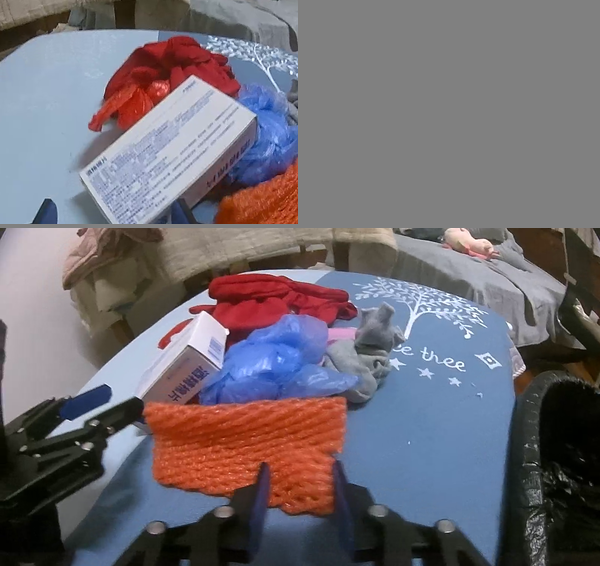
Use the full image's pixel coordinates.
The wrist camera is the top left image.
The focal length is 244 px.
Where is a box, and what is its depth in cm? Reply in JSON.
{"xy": [169, 155], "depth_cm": 13.4}
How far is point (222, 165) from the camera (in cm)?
12.9
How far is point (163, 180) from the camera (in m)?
0.13
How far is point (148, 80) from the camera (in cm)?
18.3
